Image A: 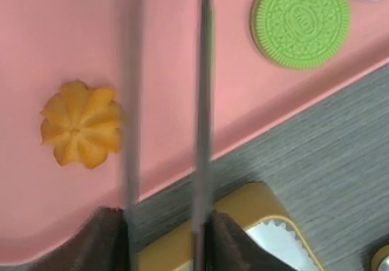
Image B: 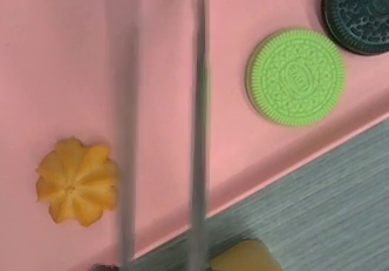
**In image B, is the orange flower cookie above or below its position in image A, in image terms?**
below

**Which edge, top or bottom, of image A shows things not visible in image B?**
bottom

